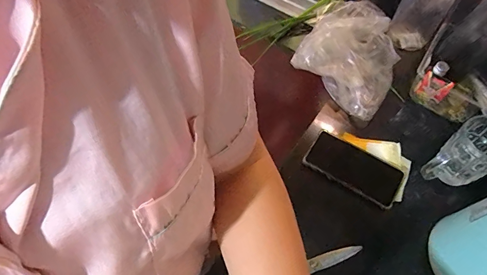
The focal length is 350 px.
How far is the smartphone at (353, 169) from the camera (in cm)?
59.4
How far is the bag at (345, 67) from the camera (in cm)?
70.9
